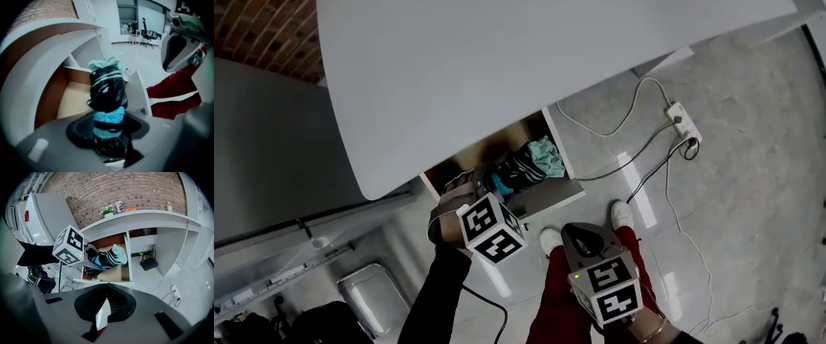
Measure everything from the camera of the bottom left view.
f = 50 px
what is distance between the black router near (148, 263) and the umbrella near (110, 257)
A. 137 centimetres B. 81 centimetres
B.
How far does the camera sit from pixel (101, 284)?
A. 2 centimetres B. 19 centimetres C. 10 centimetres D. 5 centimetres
C.
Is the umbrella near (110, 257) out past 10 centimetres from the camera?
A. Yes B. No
A.
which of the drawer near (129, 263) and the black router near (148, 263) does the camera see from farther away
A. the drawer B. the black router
B.
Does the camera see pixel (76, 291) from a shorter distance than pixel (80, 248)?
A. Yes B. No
A.
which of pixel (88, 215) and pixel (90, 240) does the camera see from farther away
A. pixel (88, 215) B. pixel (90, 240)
A.
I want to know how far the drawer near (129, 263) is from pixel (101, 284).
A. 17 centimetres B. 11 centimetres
A.
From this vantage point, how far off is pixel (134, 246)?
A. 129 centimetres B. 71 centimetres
B.
